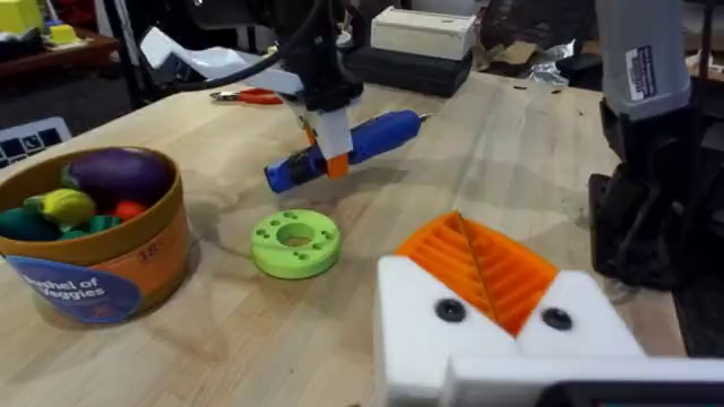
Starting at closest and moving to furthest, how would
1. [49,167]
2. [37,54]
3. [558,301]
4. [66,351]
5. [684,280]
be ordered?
1. [558,301]
2. [66,351]
3. [49,167]
4. [684,280]
5. [37,54]

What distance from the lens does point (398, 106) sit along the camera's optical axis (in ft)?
2.44

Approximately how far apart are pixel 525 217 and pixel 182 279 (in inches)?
14.81

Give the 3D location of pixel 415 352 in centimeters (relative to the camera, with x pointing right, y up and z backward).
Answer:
(1.4, -3.5, -10.0)

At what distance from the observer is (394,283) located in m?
0.12

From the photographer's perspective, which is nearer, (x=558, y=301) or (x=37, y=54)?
(x=558, y=301)

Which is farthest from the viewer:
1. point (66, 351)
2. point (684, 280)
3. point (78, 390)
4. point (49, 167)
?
point (684, 280)

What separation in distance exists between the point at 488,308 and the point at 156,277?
0.29 metres

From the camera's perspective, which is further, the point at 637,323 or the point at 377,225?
the point at 377,225

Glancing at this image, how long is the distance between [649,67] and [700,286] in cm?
21.8

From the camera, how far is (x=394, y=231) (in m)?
0.45

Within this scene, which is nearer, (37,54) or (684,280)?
(684,280)

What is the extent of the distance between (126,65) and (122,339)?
2651 millimetres

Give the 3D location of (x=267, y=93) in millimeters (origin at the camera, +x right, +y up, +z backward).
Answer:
(-166, 209, -750)

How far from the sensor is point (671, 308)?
0.38 meters

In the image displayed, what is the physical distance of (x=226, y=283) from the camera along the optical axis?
0.38 metres

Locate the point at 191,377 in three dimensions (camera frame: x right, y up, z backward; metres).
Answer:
(-0.123, -0.125, -0.304)

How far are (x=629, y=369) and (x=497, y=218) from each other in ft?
1.33

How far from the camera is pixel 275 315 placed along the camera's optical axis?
13.83 inches

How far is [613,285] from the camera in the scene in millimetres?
399

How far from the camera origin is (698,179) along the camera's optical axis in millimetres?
380

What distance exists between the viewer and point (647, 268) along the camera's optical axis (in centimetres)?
40.3

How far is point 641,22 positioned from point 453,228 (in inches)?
11.57
